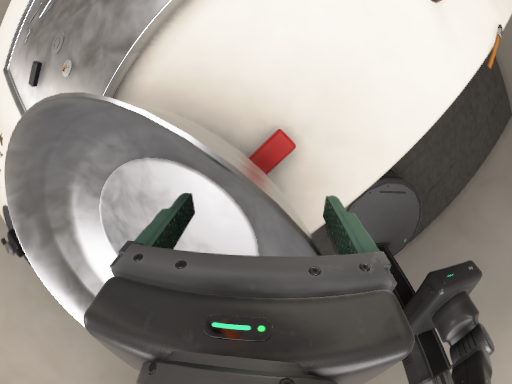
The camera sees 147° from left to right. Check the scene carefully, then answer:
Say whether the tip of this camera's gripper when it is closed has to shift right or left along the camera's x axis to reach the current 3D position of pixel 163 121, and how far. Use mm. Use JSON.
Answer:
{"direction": "left", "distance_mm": 45}

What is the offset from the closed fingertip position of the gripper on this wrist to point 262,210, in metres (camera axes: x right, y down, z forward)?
(0.007, 0.013, 0.096)

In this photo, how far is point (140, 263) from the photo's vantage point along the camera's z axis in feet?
0.221

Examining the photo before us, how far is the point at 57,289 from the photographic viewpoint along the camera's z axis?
240 mm

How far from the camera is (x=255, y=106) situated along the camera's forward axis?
0.242 m

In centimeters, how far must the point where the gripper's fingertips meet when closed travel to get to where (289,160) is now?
12.6

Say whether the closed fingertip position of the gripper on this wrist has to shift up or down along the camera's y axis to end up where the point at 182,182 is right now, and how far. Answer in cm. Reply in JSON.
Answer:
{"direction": "up", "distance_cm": 2.5}

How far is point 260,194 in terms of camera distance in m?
0.093

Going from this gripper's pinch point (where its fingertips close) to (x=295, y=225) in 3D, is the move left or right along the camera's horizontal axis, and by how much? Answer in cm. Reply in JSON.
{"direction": "right", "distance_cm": 1.8}

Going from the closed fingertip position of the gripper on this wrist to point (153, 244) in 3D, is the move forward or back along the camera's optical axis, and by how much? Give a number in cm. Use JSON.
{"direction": "back", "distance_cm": 6.4}

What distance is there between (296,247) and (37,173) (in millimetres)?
413

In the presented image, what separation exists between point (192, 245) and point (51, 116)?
29.6 centimetres

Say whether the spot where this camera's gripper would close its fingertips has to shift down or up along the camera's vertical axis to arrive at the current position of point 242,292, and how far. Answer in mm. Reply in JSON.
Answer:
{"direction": "down", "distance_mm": 22}

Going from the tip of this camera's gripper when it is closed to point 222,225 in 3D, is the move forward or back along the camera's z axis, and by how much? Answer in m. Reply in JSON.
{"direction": "forward", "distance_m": 0.149}

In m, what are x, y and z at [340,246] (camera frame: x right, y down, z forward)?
(0.055, 0.035, 0.118)

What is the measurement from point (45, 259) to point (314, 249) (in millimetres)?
496

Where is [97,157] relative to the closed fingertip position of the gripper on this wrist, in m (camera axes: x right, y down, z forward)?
(-0.258, -0.067, 0.084)

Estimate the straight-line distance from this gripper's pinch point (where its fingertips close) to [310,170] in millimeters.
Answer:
138

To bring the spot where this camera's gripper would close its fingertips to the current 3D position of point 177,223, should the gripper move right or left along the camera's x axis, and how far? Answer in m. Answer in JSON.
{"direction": "left", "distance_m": 0.058}

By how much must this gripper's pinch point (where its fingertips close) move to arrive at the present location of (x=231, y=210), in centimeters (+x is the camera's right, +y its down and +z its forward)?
(-3.9, 1.7, 13.6)
